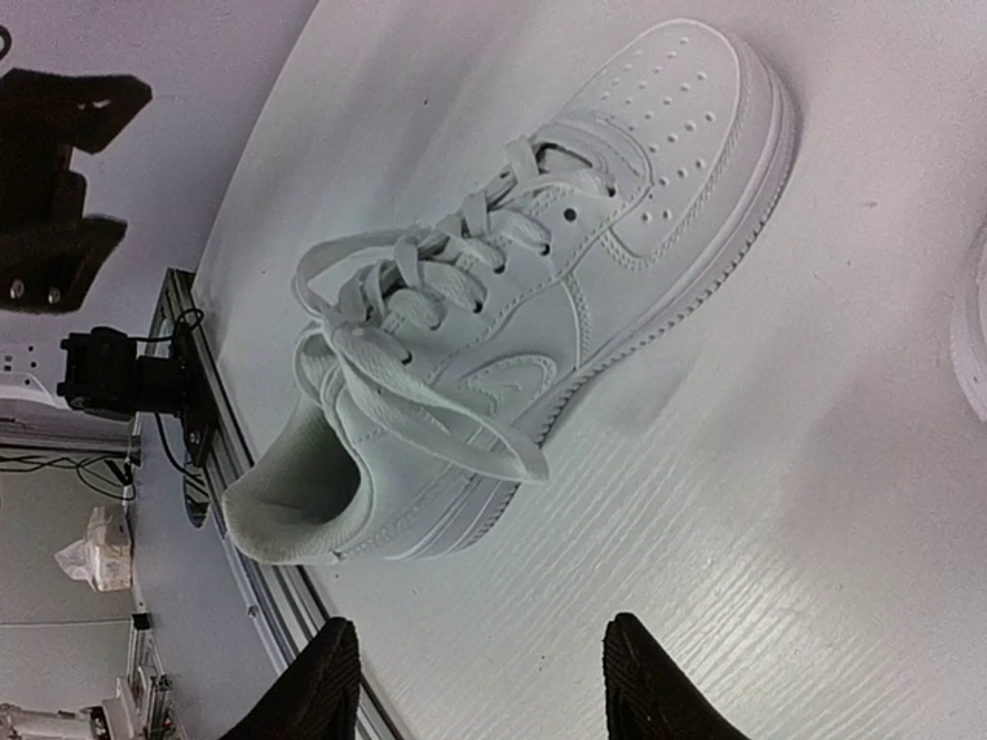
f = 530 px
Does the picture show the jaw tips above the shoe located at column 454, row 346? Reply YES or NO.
NO.

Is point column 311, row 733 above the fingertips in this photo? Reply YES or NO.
NO.

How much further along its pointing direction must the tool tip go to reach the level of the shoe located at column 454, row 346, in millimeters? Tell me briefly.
81 mm in the pointing direction.

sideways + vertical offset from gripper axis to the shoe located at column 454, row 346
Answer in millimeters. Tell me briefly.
Shift 10 mm to the left and 25 mm up.

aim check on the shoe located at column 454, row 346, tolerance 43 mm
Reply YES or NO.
YES.

